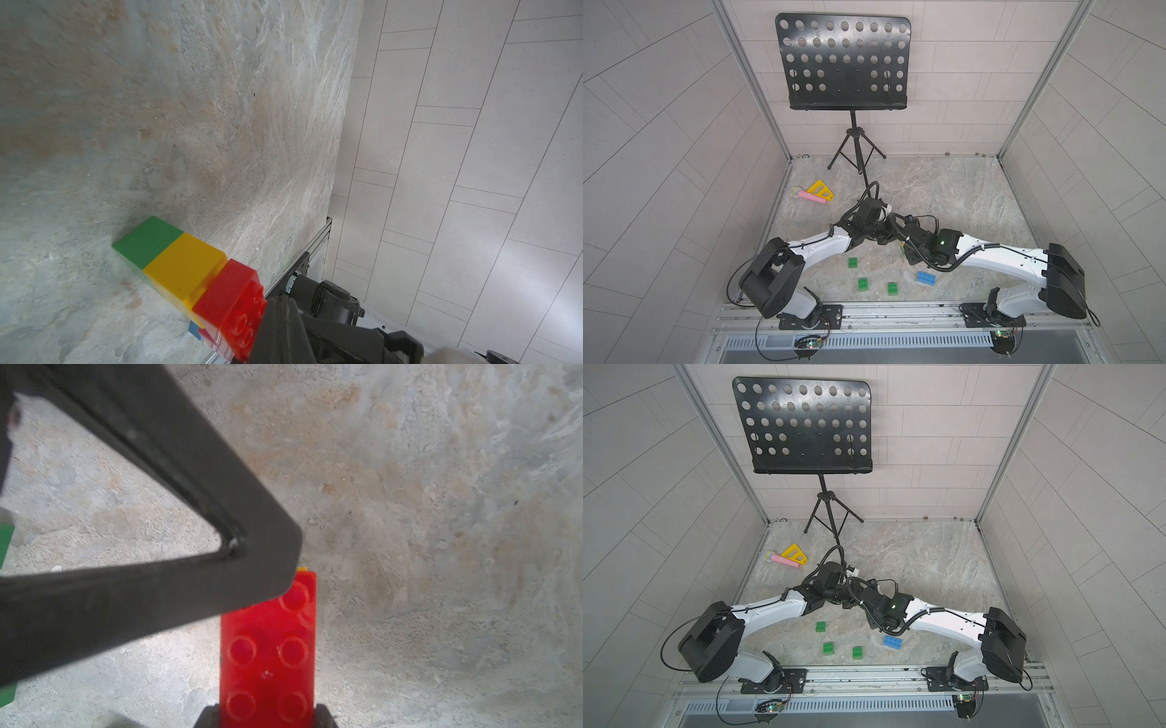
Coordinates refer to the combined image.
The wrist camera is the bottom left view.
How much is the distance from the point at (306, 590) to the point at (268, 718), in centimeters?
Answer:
roughly 4 cm
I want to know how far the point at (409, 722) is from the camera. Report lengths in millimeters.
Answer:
roughly 188 mm
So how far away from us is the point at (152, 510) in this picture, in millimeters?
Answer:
roughly 186 mm
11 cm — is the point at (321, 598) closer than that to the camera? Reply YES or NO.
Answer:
NO
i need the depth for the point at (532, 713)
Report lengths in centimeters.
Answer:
roughly 19 cm
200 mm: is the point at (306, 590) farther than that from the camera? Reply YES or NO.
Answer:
NO
